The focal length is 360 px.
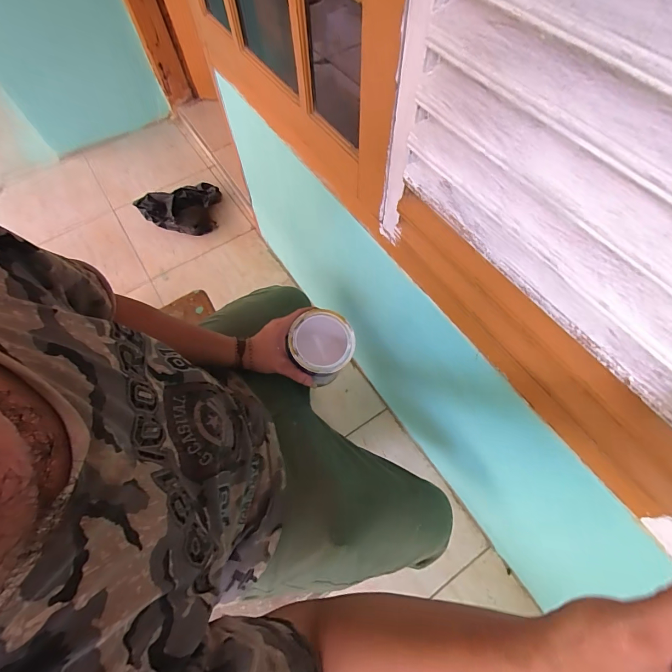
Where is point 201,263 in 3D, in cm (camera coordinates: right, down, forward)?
(-47.2, -25.6, 126.8)

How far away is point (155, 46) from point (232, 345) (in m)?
1.63

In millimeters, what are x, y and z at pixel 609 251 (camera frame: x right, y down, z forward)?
(206, -64, 271)

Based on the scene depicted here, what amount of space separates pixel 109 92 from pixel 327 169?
1776 millimetres

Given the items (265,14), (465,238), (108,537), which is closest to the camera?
(108,537)

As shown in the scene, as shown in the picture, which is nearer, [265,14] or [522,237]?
[522,237]

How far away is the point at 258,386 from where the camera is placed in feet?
1.91

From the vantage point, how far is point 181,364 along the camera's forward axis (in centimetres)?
39.0

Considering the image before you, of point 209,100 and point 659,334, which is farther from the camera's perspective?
point 209,100

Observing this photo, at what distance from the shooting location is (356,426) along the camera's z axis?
97.4cm

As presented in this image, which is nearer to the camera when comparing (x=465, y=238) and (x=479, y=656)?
(x=479, y=656)

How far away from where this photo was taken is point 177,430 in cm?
35.0

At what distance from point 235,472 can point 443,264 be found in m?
0.34

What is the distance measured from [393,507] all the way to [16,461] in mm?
459

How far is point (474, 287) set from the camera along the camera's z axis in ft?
1.38

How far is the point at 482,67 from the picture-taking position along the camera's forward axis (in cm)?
26.3

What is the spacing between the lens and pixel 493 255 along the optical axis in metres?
0.35

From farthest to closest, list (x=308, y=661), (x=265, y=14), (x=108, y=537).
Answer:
(x=265, y=14) > (x=308, y=661) > (x=108, y=537)

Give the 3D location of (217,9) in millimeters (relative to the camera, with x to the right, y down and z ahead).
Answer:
(-215, -595, 656)

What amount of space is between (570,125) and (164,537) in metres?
0.39

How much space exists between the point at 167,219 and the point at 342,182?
3.143ft

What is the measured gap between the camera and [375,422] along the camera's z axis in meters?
0.98

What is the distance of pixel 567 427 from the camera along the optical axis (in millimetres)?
406
